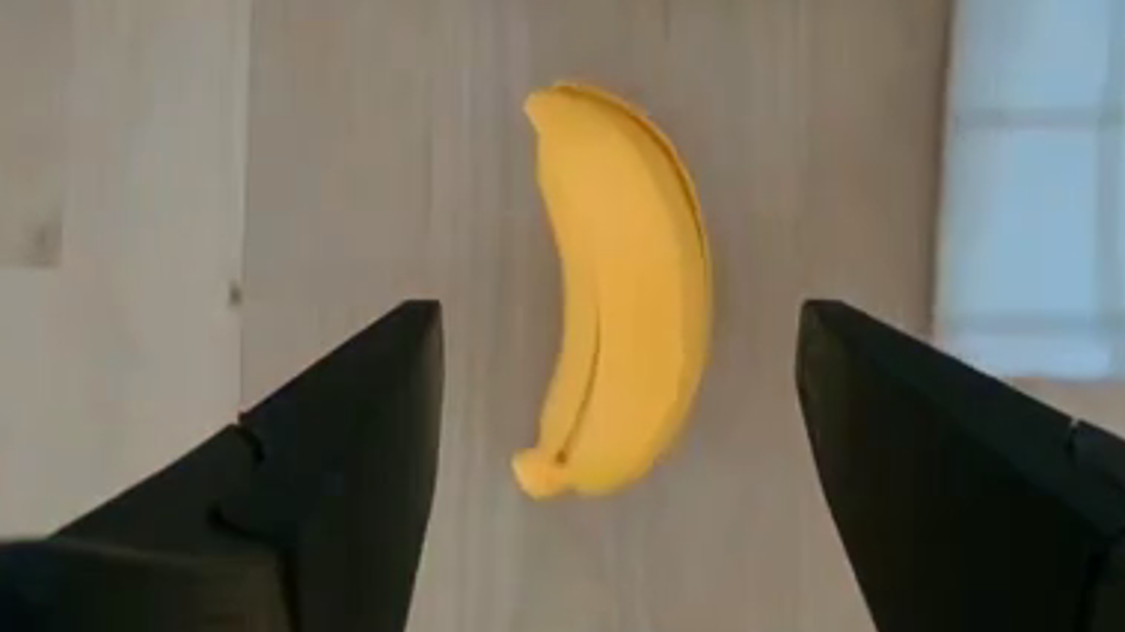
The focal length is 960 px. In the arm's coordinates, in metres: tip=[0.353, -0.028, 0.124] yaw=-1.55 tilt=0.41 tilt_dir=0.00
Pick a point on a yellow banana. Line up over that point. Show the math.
Yellow banana: pixel (621, 286)
Going straight down, the gripper lands at: (587, 302)
Gap right in the picture ~ 0.007 m
Gap up in the picture ~ 0.003 m
Picture right, in the arm's axes = (cos(yaw), sin(yaw)) = (cos(-1.55), sin(-1.55)) = (0.021, -1.000)
Picture up, in the arm's axes = (-sin(yaw), cos(yaw)) = (1.000, 0.021)
Move = gap right * picture right + gap up * picture up = 0.007 * (0.021, -1.000) + 0.003 * (1.000, 0.021) = (0.003, -0.007) m
Target = tip + move = (0.353, -0.028) + (0.003, -0.007) = (0.356, -0.035) m
Distance to move = sqrt(0.003**2 + (-0.007)**2) = 0.008 m
Already lined up (within 0.02 m)? 0.008 < 0.02, so yes
